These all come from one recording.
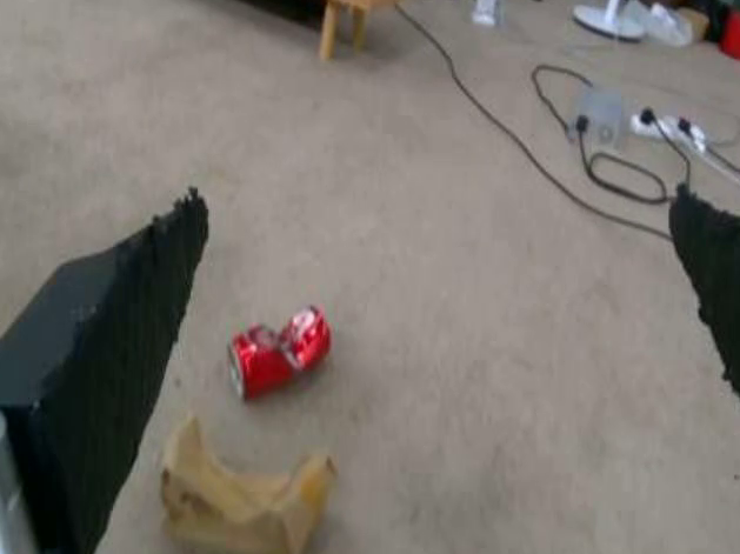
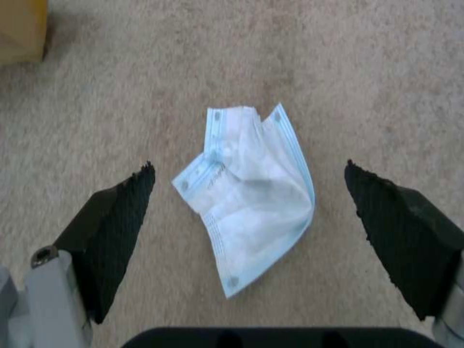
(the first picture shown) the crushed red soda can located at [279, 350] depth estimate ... 0.688 m
